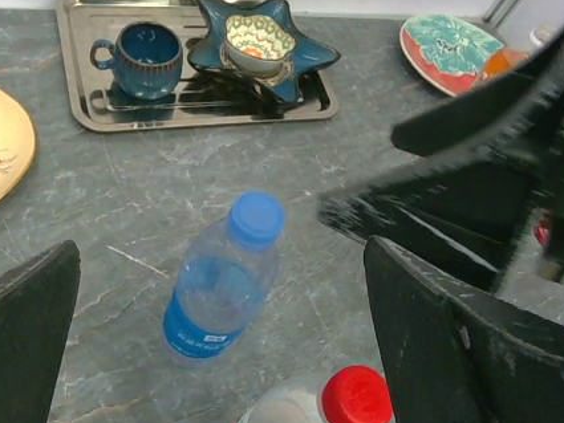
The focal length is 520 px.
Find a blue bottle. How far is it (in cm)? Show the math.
Position in the image: (230, 265)
Edges: (184, 261), (266, 296)
Span in the image = √((266 − 184)² + (296 − 261)²) = 89 px
Real span ≈ 6.0 cm
Distance = focal length × real span ÷ span in the image = 520 × 6.0 ÷ 89 = 35.1 cm
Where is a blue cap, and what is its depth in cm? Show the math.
Position in the image: (256, 214)
Edges: (243, 245), (268, 194)
Span in the image = √((268 − 243)² + (245 − 194)²) = 57 px
Real span ≈ 3.4 cm
Distance = focal length × real span ÷ span in the image = 520 × 3.4 ÷ 57 = 31.0 cm
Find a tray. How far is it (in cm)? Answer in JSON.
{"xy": [207, 100], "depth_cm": 65.8}
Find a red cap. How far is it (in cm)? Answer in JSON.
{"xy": [354, 398], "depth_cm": 24.5}
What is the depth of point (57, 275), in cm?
13.0
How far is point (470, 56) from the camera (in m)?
0.853
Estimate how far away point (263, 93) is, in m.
0.658
